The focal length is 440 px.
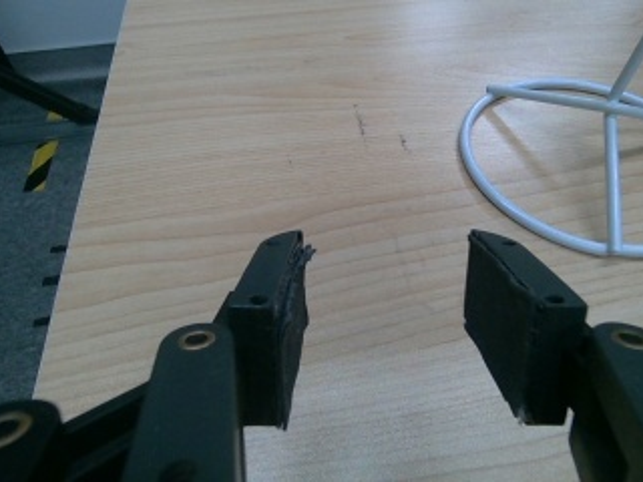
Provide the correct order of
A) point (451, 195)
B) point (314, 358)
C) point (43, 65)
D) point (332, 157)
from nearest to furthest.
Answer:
point (314, 358) < point (451, 195) < point (332, 157) < point (43, 65)

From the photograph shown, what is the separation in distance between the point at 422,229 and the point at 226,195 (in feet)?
0.323

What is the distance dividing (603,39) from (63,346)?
1.248 ft

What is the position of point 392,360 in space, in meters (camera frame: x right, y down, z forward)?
(0.027, 0.045, 0.165)

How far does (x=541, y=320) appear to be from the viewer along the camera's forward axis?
71 mm

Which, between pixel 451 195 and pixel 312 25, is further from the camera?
pixel 312 25

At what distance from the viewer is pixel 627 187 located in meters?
0.214

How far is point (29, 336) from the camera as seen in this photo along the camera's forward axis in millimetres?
889

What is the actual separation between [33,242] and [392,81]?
104.4cm

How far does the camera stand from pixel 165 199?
0.726 feet

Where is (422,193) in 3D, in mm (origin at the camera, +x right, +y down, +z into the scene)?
(51, -24, 217)

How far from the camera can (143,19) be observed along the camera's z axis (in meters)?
0.338

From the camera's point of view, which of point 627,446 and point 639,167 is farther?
point 639,167

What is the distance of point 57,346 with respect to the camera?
175 mm

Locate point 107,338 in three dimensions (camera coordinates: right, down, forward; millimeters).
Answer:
(-85, 39, 176)

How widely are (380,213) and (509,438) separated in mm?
109

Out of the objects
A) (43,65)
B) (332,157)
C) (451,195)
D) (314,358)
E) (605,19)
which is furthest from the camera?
(43,65)

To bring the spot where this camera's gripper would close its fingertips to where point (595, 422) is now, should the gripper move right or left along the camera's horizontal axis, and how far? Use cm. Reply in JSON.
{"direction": "right", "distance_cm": 2.6}

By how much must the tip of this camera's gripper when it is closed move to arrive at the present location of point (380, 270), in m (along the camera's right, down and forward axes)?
(0.011, 0.005, 0.077)

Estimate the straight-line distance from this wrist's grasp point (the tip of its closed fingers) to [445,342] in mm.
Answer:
72

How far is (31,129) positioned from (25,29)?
1.004ft

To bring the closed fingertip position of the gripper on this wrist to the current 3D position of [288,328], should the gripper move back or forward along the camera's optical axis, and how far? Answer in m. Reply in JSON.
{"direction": "back", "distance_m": 0.033}

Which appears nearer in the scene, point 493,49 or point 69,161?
point 493,49

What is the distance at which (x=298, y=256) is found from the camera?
99mm

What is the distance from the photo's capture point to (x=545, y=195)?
0.212m

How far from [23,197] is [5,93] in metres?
0.509

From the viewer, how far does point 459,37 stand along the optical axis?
12.19 inches
